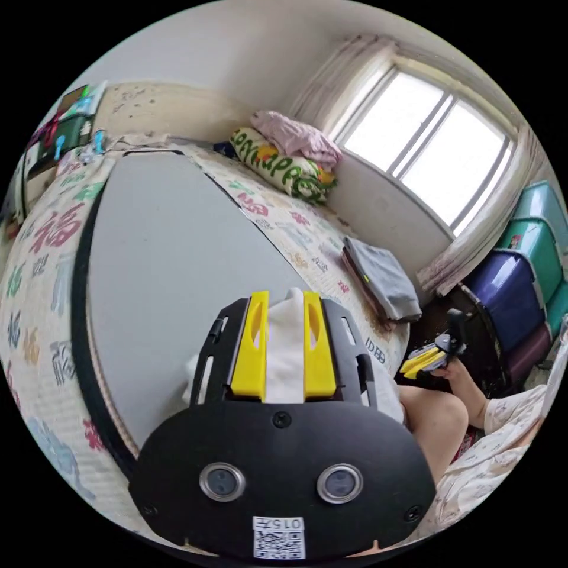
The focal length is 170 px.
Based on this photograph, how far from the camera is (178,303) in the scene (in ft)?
0.967

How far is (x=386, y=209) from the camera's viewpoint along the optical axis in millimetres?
1364

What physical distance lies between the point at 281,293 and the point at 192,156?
149.0 centimetres

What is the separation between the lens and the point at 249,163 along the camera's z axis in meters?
1.366

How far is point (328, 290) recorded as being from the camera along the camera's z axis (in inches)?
24.87

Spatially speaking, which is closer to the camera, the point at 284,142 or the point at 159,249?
the point at 159,249

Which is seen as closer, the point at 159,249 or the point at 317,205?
the point at 159,249

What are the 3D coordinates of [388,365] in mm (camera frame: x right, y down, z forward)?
(379, 285, 521)

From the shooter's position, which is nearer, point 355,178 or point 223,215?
point 223,215

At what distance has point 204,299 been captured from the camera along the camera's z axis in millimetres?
330

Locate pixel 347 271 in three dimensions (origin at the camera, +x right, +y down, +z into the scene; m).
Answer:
(0.313, -0.099, 0.835)

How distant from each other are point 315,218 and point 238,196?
66.8cm

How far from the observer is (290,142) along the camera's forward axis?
3.592 ft

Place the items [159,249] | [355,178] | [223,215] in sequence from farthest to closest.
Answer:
[355,178] → [223,215] → [159,249]

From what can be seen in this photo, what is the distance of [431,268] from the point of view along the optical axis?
1.091 metres

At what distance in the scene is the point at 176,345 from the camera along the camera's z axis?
0.807 ft

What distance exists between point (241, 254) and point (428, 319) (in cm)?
143.0

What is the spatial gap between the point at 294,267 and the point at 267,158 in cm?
129.0

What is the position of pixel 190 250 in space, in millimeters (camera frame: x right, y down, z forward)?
(-260, -106, 394)

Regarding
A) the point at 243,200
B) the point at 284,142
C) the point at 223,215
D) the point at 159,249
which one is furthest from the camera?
the point at 284,142

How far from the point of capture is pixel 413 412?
1.105 ft

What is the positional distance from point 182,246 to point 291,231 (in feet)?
1.812

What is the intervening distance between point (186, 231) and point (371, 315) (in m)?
0.775
